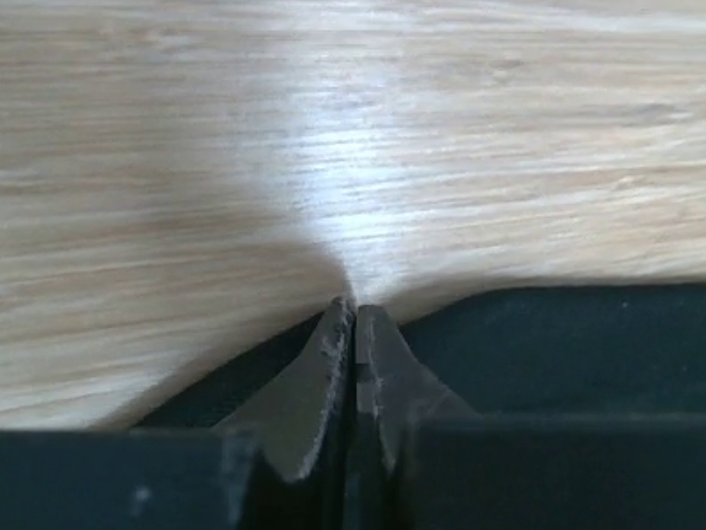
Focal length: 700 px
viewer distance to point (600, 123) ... 166 mm.
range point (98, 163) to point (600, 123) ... 115 mm.
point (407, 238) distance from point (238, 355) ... 45 mm.
